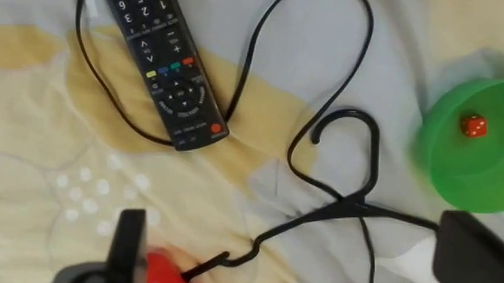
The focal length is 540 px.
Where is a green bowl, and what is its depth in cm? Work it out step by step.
Position in the image: (492, 170)
Edge pixels: (494, 80), (494, 212)
Size in the image = 212 − 80 = 132 px
Actual size ≈ 11.6 cm
Depth = focal length × actual size / size in the image = 540 × 11.6 / 132 = 47.5 cm
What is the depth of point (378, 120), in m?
0.455
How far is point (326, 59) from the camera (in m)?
0.432
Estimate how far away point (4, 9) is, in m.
0.417
